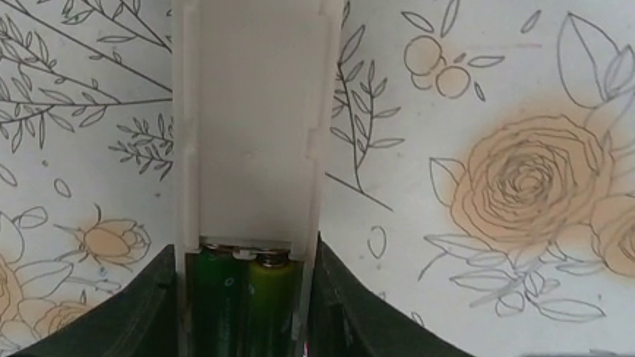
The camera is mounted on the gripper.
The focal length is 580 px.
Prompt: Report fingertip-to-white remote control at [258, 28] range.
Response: Approx. 6.6 centimetres.

